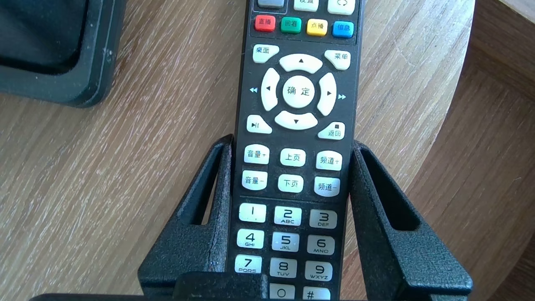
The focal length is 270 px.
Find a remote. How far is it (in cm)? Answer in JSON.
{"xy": [294, 125], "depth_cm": 9.8}
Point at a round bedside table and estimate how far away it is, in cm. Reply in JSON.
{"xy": [126, 176], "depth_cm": 14.3}
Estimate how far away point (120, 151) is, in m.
0.14
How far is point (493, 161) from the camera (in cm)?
22.4
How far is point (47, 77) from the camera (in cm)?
11.1
